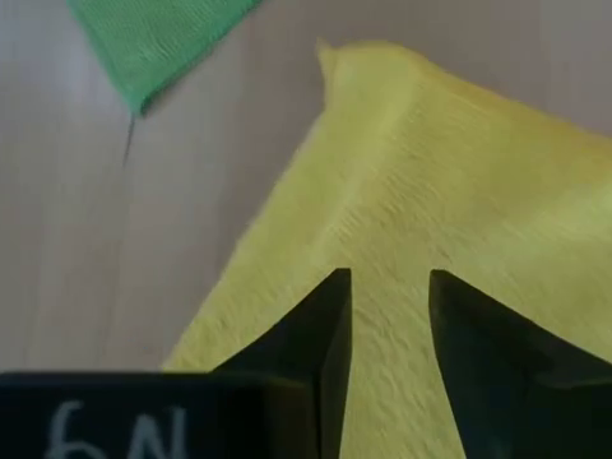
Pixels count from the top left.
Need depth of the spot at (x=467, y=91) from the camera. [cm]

approximately 13.2 centimetres

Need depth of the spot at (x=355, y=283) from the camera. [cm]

approximately 13.7 centimetres

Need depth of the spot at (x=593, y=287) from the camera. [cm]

approximately 11.1 centimetres

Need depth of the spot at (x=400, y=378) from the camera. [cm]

approximately 12.8 centimetres

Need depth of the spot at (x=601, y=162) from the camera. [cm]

approximately 11.5 centimetres

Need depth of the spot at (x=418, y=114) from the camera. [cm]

approximately 13.7 centimetres

